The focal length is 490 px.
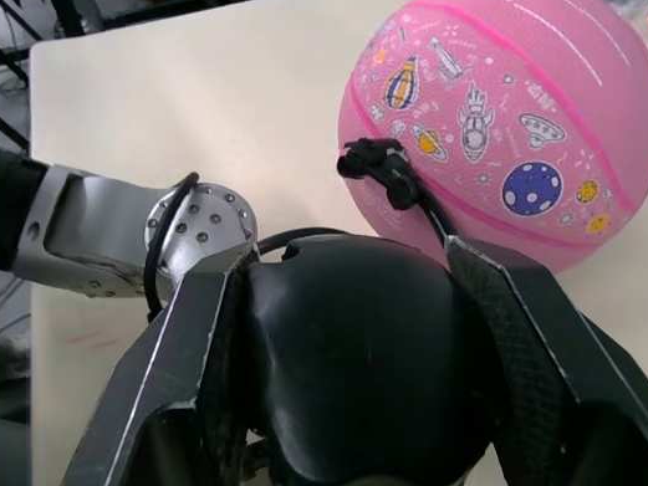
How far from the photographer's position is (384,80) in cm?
23.8

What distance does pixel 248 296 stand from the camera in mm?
79

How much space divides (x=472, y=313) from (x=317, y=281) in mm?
26

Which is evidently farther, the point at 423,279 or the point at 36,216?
the point at 36,216

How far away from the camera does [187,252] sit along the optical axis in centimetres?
23.2

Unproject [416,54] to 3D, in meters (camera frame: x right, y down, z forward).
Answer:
(0.043, -0.089, 0.228)

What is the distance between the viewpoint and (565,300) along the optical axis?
69 millimetres

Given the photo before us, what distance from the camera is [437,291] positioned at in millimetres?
80

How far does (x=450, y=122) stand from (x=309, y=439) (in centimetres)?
18.2

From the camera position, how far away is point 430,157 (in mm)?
222

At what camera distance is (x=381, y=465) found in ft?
0.21

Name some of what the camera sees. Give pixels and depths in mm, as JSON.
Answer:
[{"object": "thin black hose", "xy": [386, 173], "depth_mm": 212}]

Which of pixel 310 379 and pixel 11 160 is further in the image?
pixel 11 160

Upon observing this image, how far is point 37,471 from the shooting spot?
0.816 feet

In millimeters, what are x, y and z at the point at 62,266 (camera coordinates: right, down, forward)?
(-129, 12, 236)

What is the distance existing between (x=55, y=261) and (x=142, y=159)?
8.82 inches

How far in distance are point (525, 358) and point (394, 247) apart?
1.18 inches

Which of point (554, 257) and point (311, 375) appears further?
point (554, 257)
